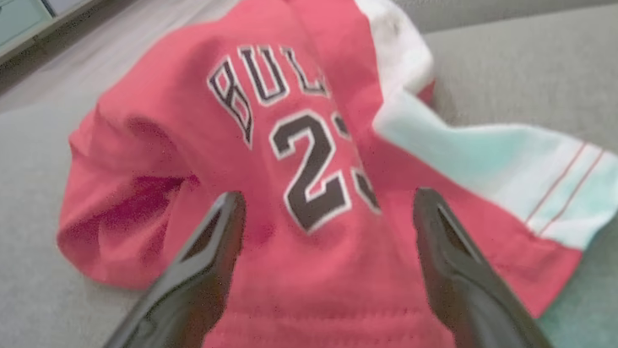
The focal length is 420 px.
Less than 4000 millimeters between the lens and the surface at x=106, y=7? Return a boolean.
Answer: True
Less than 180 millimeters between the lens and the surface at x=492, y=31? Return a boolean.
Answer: False
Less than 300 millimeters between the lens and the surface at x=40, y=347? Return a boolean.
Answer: True
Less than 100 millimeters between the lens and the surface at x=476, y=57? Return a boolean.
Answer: False
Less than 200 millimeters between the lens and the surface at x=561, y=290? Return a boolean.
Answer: True
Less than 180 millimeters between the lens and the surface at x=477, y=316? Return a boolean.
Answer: True
